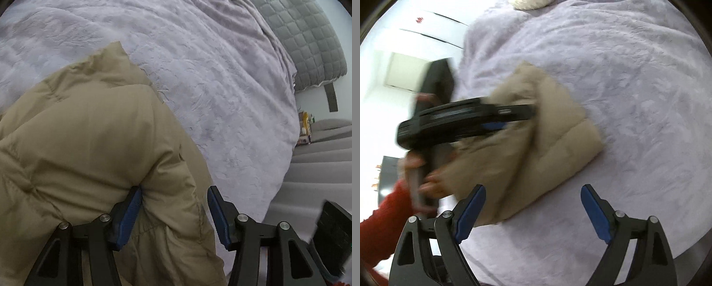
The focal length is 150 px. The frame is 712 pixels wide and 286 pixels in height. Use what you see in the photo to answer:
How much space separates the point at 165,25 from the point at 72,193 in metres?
0.333

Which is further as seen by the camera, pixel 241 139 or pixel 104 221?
pixel 241 139

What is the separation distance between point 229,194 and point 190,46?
0.316m

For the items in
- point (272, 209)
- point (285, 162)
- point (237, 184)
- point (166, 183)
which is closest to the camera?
point (166, 183)

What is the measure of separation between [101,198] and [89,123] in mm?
55

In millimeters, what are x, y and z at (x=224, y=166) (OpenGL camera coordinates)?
(91, -44, -266)

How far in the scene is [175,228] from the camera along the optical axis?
10.5 cm

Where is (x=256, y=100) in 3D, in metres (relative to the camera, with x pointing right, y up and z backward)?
(0.211, 0.114, -0.339)

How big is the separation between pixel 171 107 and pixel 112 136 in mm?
145

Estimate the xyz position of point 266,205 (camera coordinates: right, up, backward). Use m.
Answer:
(0.237, -0.158, -0.305)

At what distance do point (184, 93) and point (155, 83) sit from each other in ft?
0.181

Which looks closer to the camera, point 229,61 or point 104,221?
point 104,221

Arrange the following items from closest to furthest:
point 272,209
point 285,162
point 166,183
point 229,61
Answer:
point 166,183
point 229,61
point 285,162
point 272,209

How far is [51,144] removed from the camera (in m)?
0.075

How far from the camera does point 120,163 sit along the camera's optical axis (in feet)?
0.333

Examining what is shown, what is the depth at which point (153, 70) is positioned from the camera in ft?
0.709

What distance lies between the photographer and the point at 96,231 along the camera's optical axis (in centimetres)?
6.0

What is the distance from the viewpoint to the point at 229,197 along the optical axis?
0.866 ft

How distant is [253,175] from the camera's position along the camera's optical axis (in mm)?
295

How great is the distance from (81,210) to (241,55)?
0.490m

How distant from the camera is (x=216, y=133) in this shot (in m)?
0.266

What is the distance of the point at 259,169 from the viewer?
0.307 metres

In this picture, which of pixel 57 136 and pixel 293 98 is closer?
pixel 57 136
